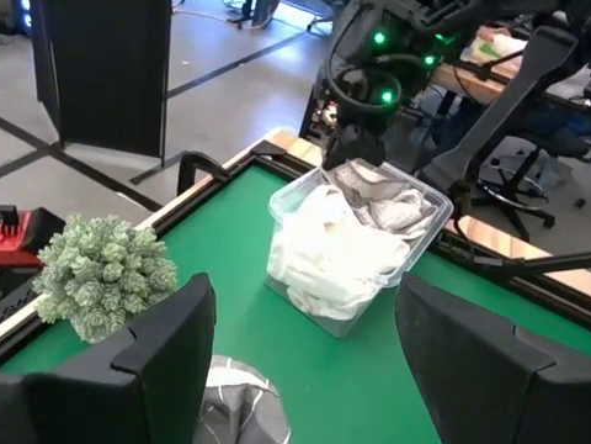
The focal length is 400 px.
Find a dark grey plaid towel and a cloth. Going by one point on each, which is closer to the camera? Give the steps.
Dark grey plaid towel: pixel (243, 415), depth ≈ 26.2 cm
Cloth: pixel (335, 257), depth ≈ 48.9 cm
Comparison: 26.2 < 48.9
Closer: dark grey plaid towel
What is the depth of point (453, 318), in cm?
7.7
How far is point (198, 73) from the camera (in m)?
3.033
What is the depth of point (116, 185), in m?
1.944
